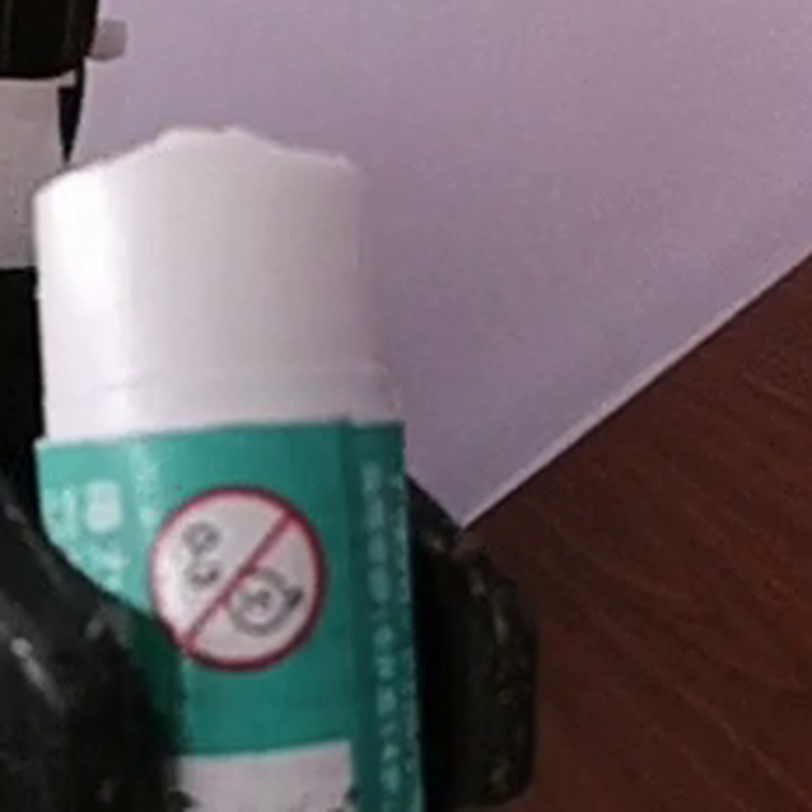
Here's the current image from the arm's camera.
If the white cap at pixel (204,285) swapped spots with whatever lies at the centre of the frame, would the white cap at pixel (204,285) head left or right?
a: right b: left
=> a
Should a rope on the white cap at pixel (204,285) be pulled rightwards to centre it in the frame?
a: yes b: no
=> a
